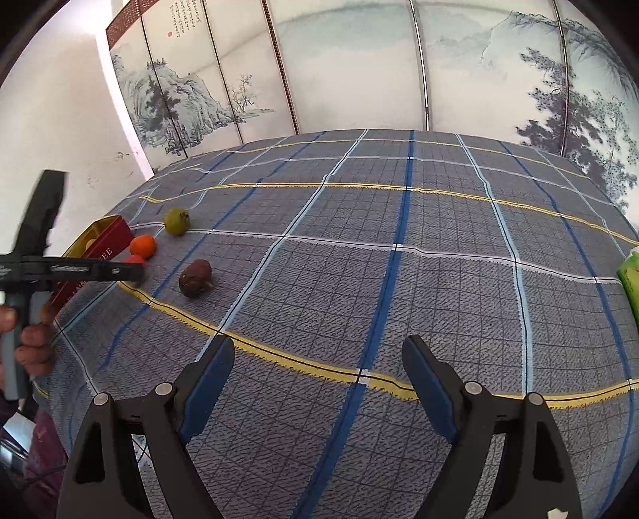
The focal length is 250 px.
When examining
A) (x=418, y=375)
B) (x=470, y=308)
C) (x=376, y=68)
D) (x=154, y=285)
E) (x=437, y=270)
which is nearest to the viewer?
(x=418, y=375)

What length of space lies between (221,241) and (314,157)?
0.240m

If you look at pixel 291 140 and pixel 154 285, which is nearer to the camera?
pixel 154 285

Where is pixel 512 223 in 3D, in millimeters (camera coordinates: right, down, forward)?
(194, -48, 186)

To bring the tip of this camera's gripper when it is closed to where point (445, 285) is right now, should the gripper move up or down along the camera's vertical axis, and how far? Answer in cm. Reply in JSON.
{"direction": "up", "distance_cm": 2.7}

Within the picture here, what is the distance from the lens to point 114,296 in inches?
8.77

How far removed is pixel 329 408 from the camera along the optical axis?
11.4 centimetres

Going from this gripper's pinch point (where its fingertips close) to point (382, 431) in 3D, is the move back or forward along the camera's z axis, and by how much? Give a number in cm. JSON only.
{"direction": "back", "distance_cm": 3.0}

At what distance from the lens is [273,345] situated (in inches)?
5.84

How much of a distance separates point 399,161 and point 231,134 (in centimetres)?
118.1

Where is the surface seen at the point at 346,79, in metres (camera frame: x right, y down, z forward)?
(0.098, -0.657, 0.647)

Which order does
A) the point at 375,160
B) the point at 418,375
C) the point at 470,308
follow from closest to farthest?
1. the point at 418,375
2. the point at 470,308
3. the point at 375,160

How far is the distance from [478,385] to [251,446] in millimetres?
112

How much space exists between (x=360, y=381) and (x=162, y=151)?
75.58 inches

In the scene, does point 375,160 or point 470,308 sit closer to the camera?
point 470,308

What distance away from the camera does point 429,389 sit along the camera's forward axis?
0.076 metres

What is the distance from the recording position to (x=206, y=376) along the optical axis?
0.251 ft

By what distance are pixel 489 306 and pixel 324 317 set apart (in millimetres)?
112

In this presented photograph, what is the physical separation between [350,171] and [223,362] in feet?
0.984

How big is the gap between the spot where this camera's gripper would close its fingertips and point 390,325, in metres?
0.045

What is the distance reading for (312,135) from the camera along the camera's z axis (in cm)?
52.4

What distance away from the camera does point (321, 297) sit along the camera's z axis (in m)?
0.170

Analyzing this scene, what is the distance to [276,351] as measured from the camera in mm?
145

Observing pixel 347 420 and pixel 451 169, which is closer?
pixel 347 420

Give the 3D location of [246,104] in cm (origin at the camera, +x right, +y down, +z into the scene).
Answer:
(-34.4, -79.8, 94.3)

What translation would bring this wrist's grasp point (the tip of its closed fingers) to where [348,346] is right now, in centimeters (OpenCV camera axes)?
(1.6, 0.7, 0.9)

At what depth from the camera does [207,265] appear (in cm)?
19.0
